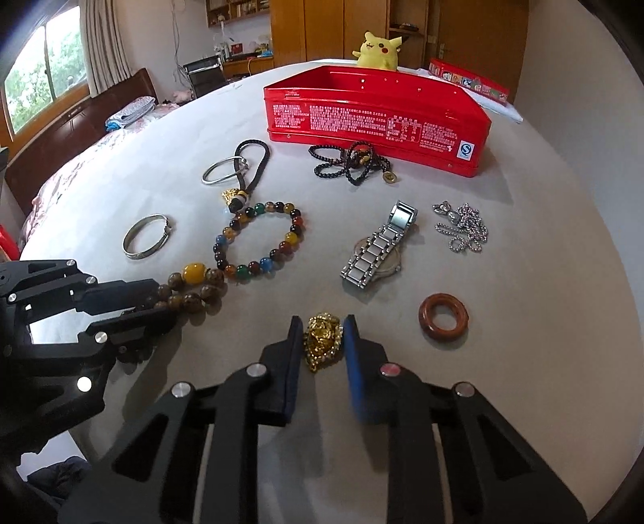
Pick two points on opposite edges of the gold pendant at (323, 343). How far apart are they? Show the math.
Physical size ≈ 2.8 cm
Endpoints: (323, 312), (323, 367)
Size in the image = 367 − 312 = 55 px
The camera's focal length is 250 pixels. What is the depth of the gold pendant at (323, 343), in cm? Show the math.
Depth = focal length × physical size / size in the image = 250 × 2.8 / 55 = 12.7 cm
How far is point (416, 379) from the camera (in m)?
0.073
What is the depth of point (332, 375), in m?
0.111
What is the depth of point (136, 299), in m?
0.121
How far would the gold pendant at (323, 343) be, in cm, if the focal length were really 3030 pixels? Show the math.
Depth = focal length × physical size / size in the image = 3030 × 2.8 / 55 = 154.3 cm
